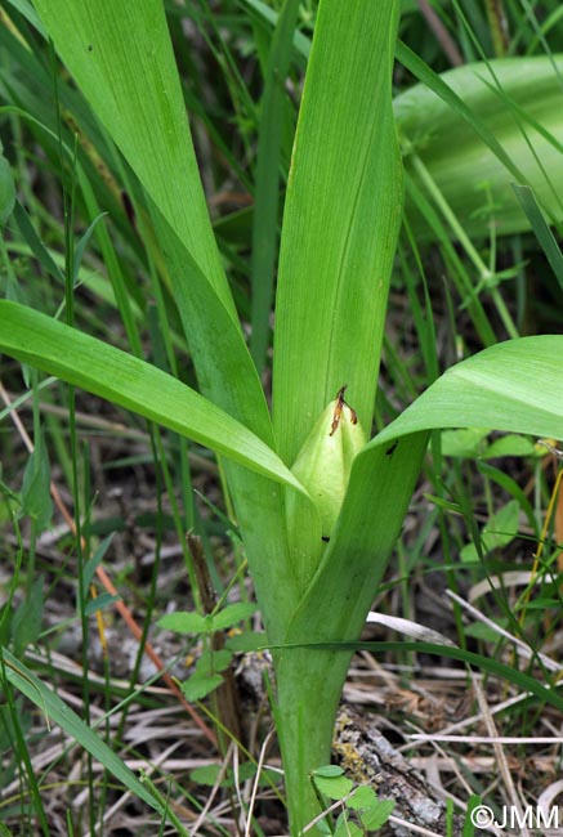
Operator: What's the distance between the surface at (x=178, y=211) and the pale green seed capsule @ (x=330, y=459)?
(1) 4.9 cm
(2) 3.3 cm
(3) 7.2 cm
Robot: 3
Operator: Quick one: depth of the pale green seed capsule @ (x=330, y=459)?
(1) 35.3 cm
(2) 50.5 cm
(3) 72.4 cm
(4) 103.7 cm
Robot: 1
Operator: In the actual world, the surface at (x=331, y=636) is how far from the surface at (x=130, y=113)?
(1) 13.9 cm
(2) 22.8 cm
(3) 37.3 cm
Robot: 1
